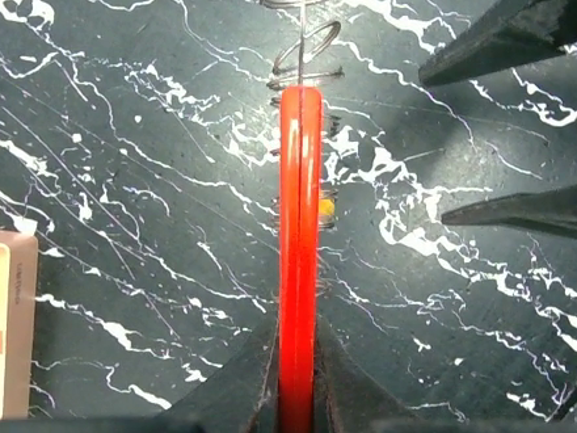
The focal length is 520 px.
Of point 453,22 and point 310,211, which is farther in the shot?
point 453,22

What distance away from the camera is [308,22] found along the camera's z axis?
0.38 metres

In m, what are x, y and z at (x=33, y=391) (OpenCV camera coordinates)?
(-0.211, 0.145, 0.421)

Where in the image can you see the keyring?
[299,234]

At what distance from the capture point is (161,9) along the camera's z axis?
1.253ft

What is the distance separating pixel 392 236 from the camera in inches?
15.74

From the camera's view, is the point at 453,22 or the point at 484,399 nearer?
the point at 453,22

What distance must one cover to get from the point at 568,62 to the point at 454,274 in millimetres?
180

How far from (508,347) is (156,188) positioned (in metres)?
0.31

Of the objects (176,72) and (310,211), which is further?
(176,72)

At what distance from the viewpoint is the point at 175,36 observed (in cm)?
38.4

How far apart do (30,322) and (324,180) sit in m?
0.26

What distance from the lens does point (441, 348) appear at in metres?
0.41

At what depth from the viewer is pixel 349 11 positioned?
0.38 m

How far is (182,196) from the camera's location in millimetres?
399

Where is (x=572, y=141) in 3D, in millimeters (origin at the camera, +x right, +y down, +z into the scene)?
(217, -58, 388)

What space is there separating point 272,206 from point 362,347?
0.444 ft

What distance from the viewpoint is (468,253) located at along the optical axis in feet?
1.31
